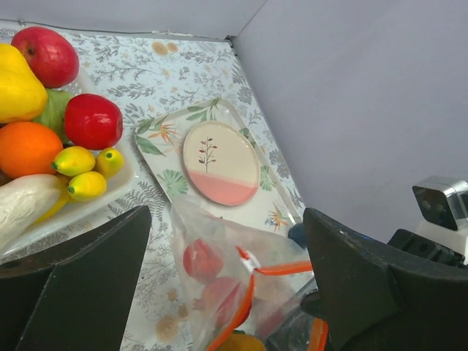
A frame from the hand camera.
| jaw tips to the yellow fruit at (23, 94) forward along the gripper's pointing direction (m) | 0.195 |
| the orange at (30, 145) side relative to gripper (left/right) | left |
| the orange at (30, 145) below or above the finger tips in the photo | above |
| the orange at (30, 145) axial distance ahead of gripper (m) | 0.159 |
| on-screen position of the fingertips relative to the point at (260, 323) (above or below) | above |
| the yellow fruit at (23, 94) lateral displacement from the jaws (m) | 0.232 left |
